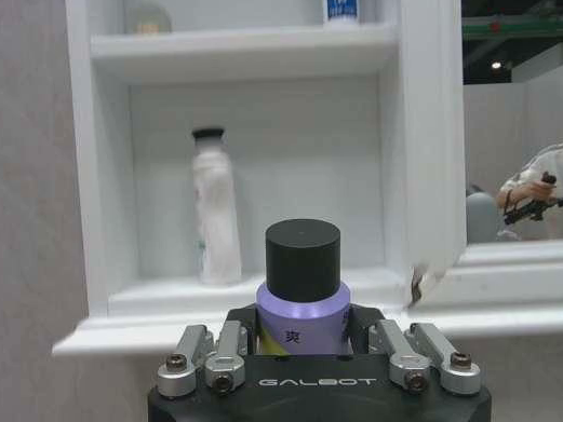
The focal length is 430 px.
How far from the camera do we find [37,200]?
1.487ft

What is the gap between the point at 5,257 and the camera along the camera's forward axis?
45.4cm

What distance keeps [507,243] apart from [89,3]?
41.5 centimetres

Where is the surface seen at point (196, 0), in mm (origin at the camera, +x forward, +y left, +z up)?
(439, 88, 218)

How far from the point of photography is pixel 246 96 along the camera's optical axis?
1.480 ft

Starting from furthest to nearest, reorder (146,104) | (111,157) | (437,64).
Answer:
1. (146,104)
2. (111,157)
3. (437,64)

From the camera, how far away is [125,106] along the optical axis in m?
0.44

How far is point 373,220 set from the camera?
457mm

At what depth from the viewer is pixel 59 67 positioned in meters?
0.45

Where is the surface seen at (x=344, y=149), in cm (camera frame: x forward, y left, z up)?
(45.5, -6.7, 6.6)

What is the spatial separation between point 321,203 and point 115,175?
0.21 metres

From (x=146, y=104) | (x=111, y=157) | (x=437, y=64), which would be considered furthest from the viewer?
(x=146, y=104)

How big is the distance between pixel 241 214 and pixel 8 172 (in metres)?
0.26

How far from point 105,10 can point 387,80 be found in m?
0.27

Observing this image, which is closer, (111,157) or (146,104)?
(111,157)

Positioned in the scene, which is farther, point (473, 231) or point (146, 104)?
point (146, 104)

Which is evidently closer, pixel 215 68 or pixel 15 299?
pixel 215 68

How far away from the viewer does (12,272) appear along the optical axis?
45.4cm

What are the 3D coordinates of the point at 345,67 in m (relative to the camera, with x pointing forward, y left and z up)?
(0.415, -0.062, 0.140)

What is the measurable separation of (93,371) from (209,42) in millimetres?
366

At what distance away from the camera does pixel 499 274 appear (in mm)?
348

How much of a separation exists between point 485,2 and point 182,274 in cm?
39.7

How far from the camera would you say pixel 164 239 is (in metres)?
0.46
